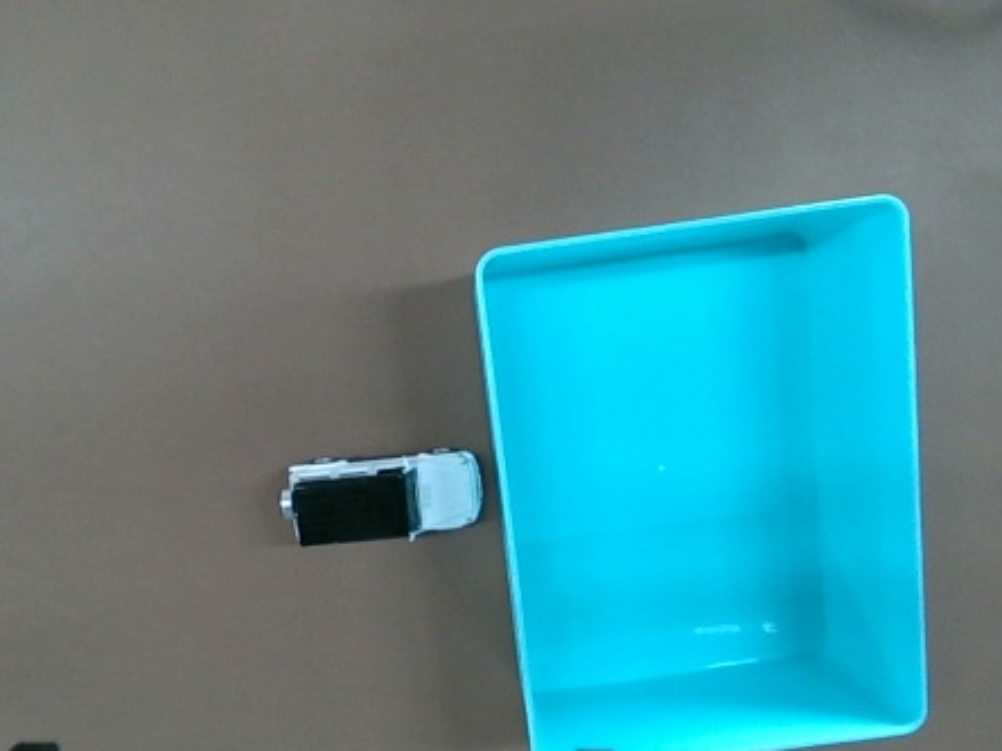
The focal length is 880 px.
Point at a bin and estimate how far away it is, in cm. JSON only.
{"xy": [698, 508], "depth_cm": 61.0}
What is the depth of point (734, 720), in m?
0.565
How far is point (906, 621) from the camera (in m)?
0.533
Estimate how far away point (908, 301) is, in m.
0.493
